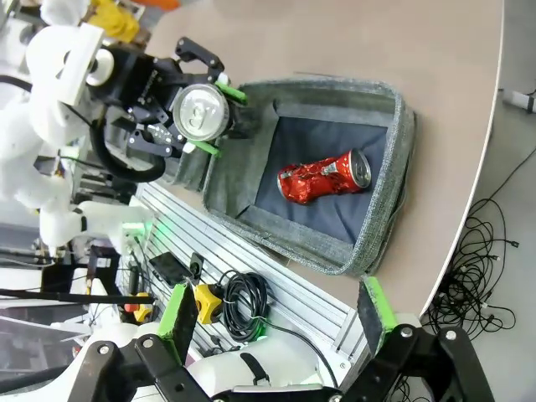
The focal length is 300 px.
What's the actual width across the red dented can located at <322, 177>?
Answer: 0.048 metres
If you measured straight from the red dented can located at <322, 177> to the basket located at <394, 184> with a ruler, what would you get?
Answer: 0.105 metres
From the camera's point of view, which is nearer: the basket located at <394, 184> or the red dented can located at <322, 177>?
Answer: the basket
